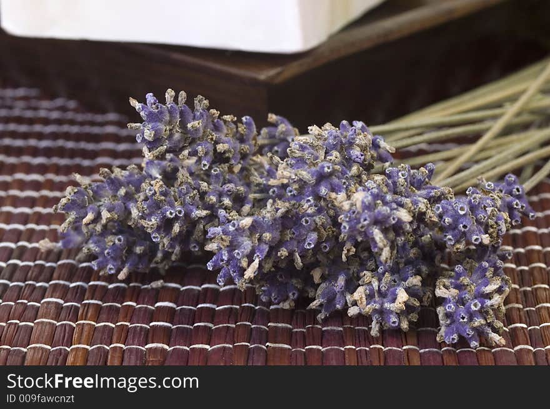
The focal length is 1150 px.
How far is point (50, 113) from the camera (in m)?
0.307
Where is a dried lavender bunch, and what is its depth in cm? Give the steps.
Location: (300, 216)
Opposite edges: (79, 179), (502, 258)
Span in pixels = √((502 − 79)² + (258 − 179)²) = 430 px
Real span ≈ 8.0 cm
Depth = focal length × real span ÷ span in pixels = 1150 × 8.0 ÷ 430 = 21.4 cm
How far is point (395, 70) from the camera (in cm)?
29.1
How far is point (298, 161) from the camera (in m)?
0.211
